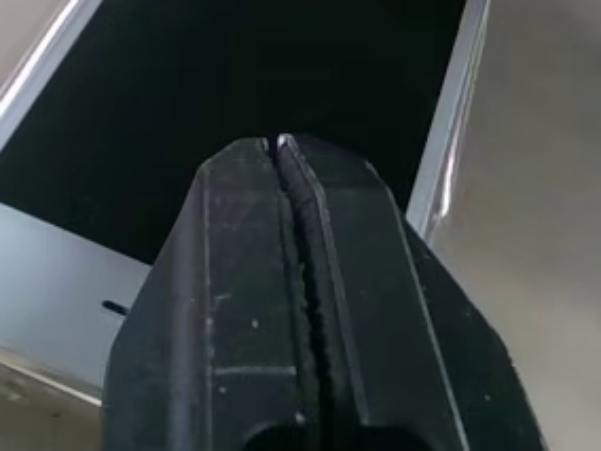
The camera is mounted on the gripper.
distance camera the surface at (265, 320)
6.4 centimetres
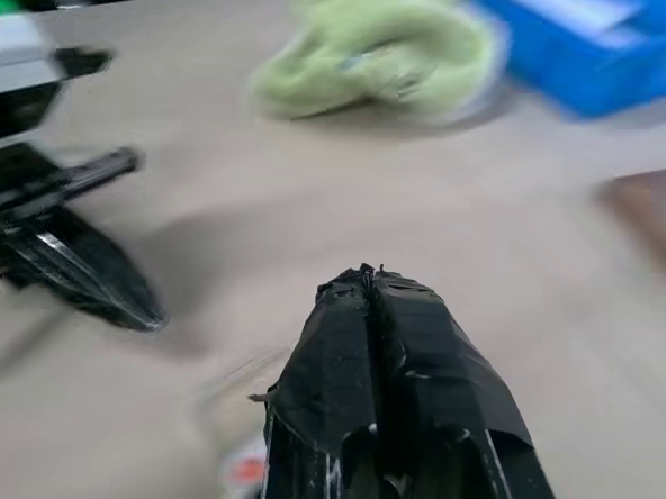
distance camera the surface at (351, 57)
29.6 centimetres
